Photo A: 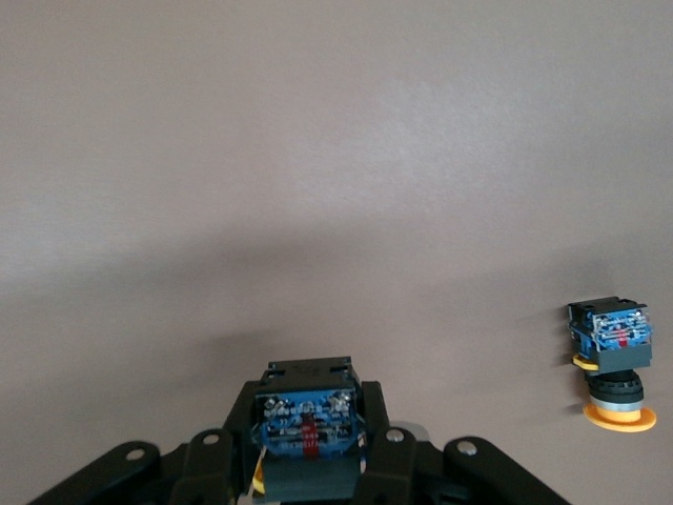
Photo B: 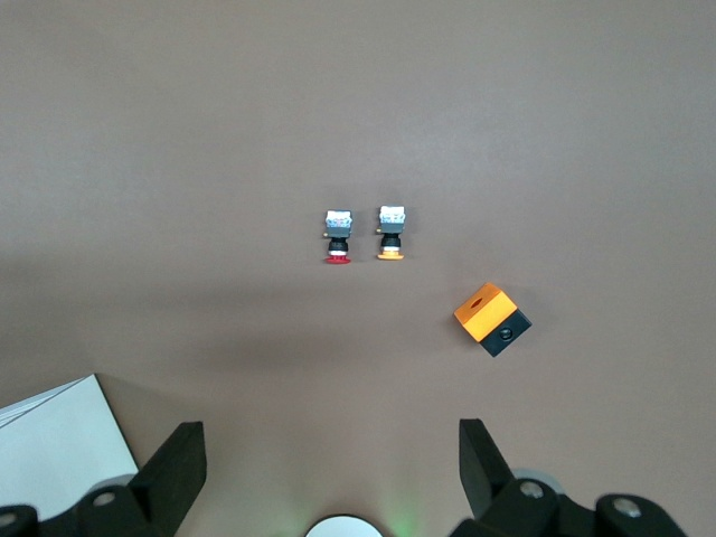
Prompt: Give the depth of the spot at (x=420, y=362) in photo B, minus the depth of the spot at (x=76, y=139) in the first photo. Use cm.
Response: 42.6 centimeters.

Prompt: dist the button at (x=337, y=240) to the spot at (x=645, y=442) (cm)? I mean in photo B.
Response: 58.8 centimeters.

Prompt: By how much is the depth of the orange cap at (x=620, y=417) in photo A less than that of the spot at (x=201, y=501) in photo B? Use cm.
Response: 48.5 centimeters.

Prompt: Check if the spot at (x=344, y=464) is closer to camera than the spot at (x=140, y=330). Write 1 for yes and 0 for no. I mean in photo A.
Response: 1

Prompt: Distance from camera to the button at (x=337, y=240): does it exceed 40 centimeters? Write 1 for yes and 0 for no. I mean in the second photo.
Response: 1

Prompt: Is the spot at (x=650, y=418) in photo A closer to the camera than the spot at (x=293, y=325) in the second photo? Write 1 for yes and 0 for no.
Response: 1

